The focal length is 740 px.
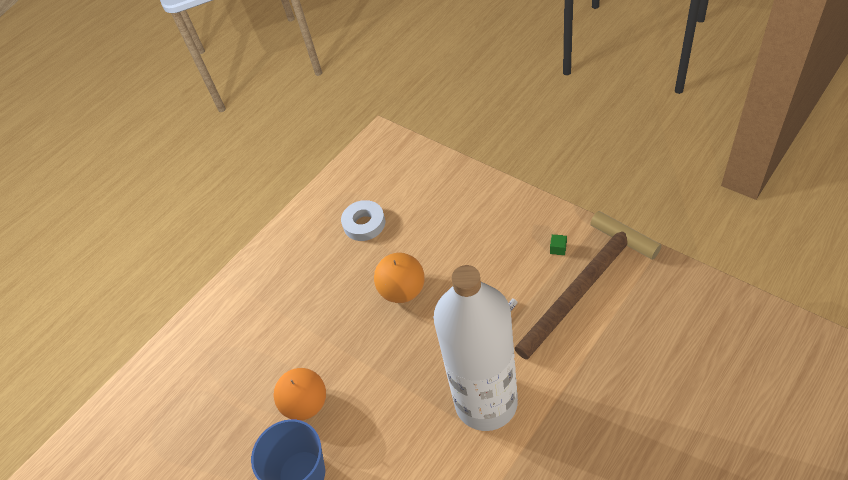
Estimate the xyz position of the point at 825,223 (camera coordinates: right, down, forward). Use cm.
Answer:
(112.5, -4.6, 206.0)

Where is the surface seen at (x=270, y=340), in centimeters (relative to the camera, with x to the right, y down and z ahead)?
(-23.5, 15.4, 112.7)

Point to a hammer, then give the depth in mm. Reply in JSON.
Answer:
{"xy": [587, 277], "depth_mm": 1088}

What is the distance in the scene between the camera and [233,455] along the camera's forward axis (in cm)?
102.3

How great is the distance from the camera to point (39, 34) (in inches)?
124.25

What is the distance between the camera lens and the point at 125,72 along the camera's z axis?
2914mm

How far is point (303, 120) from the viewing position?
260.6 centimetres

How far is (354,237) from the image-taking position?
121.5cm

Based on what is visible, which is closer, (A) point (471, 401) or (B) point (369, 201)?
(A) point (471, 401)

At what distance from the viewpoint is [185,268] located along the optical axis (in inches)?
89.62

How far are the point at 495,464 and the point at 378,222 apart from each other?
1.446 feet

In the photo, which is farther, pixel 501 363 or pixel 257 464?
pixel 257 464

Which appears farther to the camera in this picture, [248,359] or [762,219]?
[762,219]

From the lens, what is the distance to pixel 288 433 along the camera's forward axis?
38.40 inches

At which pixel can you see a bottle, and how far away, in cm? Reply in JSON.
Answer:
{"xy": [477, 350], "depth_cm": 81.2}

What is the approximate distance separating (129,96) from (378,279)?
83.23 inches

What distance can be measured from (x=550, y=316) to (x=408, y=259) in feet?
0.737

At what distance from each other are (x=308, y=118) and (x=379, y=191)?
1415 millimetres

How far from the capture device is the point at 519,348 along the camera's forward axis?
1.034 m
